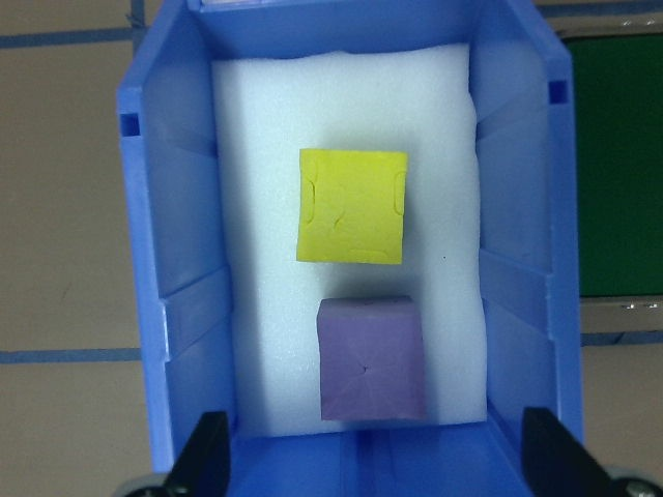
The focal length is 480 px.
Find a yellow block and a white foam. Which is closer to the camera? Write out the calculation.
Yellow block: at (350, 205), depth ≈ 27.2 cm
White foam: at (259, 311), depth ≈ 33.4 cm
Comparison: 27.2 < 33.4
Closer to the camera: yellow block
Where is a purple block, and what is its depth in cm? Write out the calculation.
Pixel: (370, 358)
Endpoints: (320, 360), (422, 358)
Apparent span = √((422 - 320)² + (360 - 358)²) = 102 px
True span ≈ 6.0 cm
Distance from the camera = focal length · true span / apparent span = 480 · 6.0 / 102 = 28.2 cm
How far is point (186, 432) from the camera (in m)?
0.268
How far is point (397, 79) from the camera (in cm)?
30.5
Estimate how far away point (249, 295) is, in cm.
33.3
